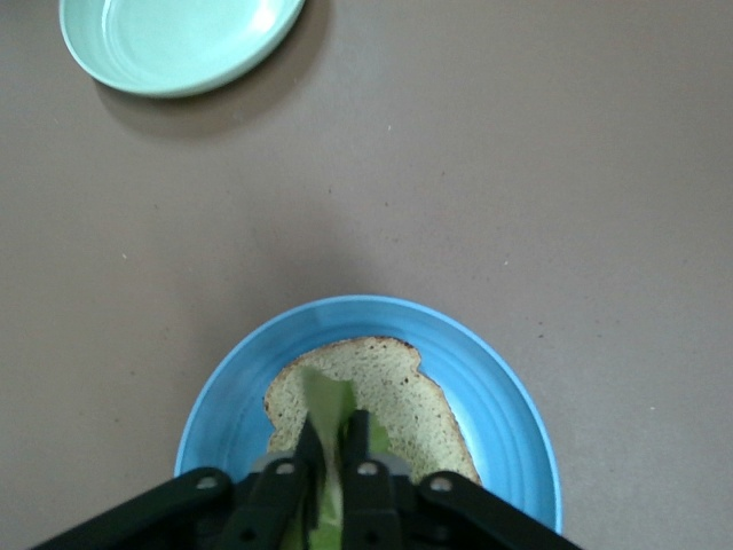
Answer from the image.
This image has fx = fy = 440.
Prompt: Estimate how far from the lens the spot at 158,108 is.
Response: approx. 32.9 cm

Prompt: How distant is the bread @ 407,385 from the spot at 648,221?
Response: approx. 17.2 cm

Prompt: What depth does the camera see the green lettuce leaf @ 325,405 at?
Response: approx. 15.1 cm

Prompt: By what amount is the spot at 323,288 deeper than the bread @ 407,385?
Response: approx. 4.9 cm

